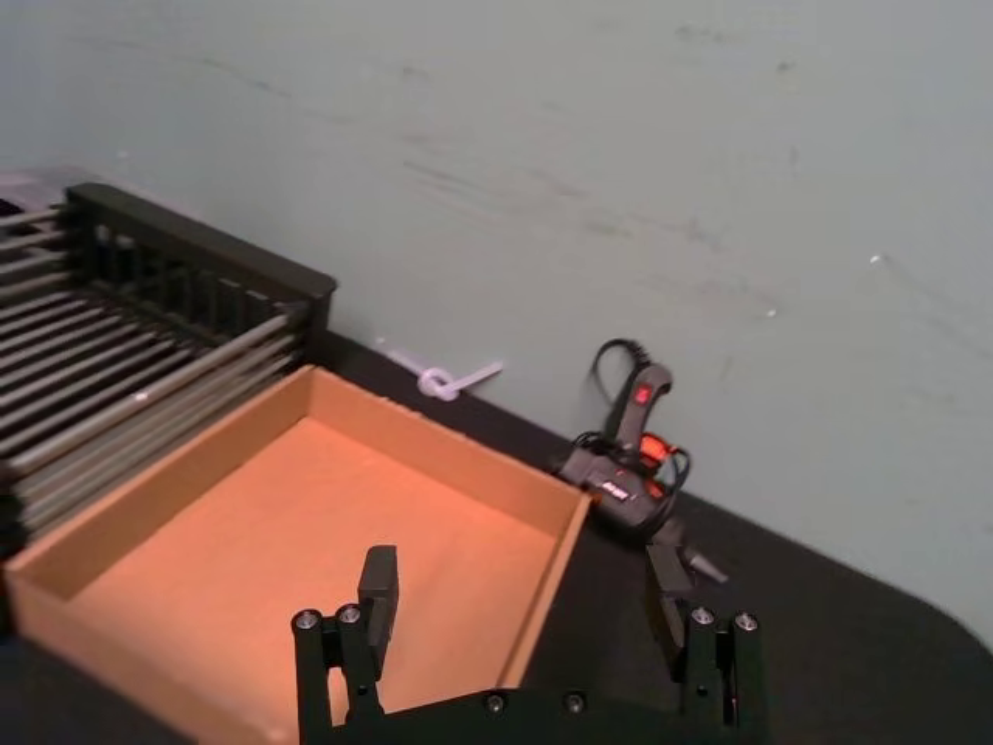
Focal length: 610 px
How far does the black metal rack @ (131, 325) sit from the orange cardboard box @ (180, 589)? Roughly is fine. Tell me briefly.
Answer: That's roughly 23 centimeters.
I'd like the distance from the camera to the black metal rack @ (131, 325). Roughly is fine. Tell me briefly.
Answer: It's roughly 44 centimeters from the lens.
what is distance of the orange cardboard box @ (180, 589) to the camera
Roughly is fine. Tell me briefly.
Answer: The depth is 29 centimeters.
